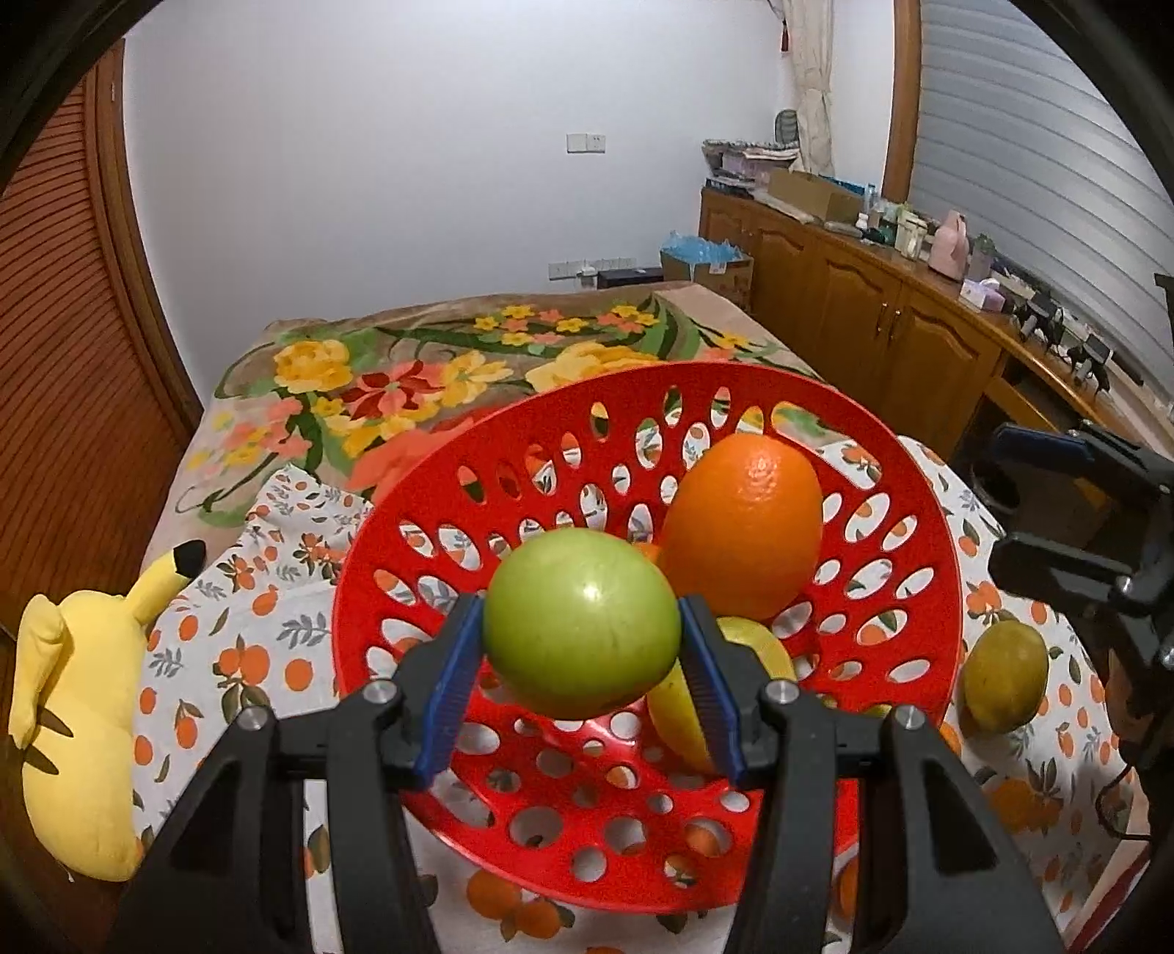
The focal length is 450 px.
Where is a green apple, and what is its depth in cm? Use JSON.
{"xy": [580, 617], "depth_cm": 9.4}
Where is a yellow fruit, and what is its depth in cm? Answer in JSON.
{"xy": [670, 704], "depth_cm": 15.5}
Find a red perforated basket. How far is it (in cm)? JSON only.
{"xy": [548, 803], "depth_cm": 12.3}
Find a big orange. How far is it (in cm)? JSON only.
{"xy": [739, 538], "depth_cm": 17.1}
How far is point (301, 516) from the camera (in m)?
0.55
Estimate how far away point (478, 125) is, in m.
1.32
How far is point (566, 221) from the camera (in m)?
1.75
